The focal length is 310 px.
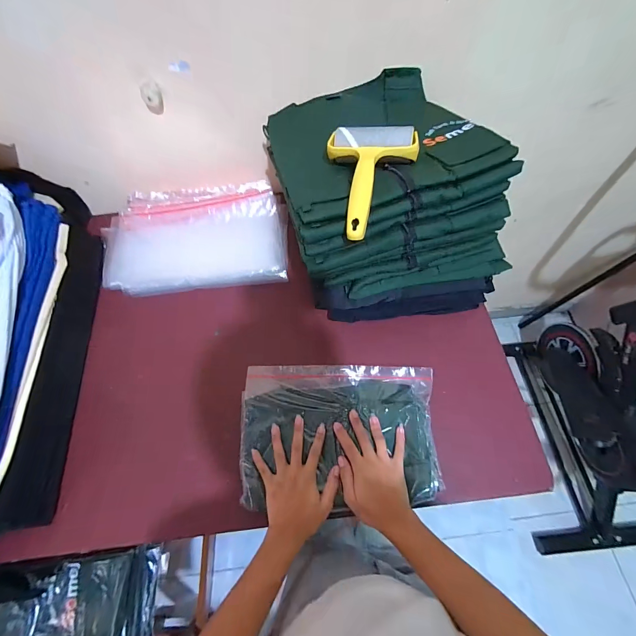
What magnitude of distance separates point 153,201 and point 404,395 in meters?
0.645

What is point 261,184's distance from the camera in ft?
2.067

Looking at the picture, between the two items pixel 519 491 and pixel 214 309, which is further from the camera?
pixel 214 309

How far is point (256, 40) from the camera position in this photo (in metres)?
0.528

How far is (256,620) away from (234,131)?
0.772m

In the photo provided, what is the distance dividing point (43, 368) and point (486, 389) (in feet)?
2.343

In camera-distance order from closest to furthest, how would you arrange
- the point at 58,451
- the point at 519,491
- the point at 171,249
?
1. the point at 519,491
2. the point at 58,451
3. the point at 171,249

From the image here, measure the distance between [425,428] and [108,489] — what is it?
19.28 inches

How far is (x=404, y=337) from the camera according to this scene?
573 millimetres

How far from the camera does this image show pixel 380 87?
21.10 inches

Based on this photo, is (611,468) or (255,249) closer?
(255,249)

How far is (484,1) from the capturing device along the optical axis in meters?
0.959

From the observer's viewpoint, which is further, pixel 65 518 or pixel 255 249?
pixel 255 249

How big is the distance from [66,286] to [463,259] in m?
0.705

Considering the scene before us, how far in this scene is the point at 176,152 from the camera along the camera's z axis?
2.133ft

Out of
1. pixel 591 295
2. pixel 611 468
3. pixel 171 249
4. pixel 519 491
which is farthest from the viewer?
pixel 591 295

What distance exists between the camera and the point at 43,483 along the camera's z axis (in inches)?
17.67

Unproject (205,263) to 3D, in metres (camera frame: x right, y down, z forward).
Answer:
(-0.231, -0.112, 0.631)

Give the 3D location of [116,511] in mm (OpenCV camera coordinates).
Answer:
(-298, 286, 455)

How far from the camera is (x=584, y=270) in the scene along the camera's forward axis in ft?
3.925

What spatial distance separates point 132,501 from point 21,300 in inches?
14.59

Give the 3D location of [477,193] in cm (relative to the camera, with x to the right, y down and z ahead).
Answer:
(20.1, -15.7, 38.8)

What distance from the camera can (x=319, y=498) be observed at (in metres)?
0.411
